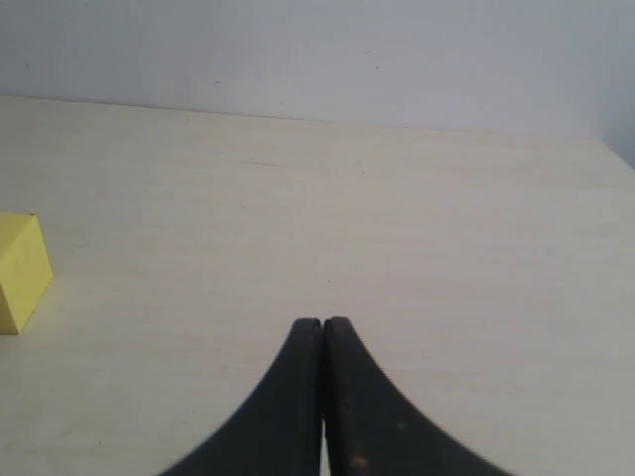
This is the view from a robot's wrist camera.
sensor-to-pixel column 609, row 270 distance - 436 mm
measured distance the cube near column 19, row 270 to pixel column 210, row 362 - 133 mm
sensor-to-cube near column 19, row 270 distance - 309 mm
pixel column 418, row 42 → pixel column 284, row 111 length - 191 mm
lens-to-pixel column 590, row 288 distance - 413 mm
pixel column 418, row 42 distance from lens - 611 mm
